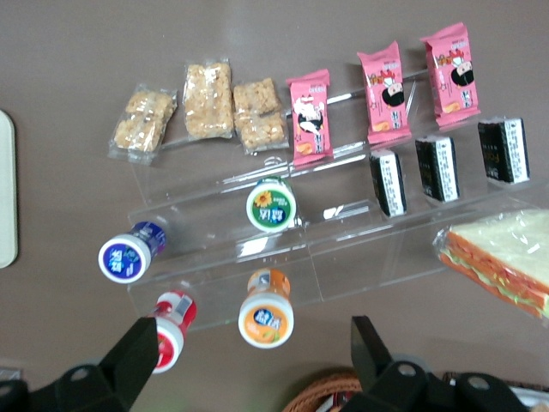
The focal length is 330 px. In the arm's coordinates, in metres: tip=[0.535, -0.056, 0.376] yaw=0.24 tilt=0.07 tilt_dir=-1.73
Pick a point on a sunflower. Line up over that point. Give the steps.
Sunflower: at (263, 199)
Where the gripper would land: (275, 216)
Offset right in the picture ≈ -0.013 m
Offset up in the picture ≈ 0.020 m
Picture right, in the arm's axes = (cos(yaw), sin(yaw)) = (cos(0.24), sin(0.24)) = (0.971, 0.238)
Picture up, in the arm's axes = (-sin(yaw), cos(yaw)) = (-0.238, 0.971)
Move = offset right × picture right + offset up × picture up = -0.013 × (0.971, 0.238) + 0.020 × (-0.238, 0.971) = (-0.017, 0.016) m
Goal = tip + move = (0.535, -0.056) + (-0.017, 0.016) = (0.518, -0.040) m
Distance to move = √((-0.017)² + 0.016²) = 0.023 m
Already lined up (within 0.02 m)? 0.023 ≥ 0.02, so no
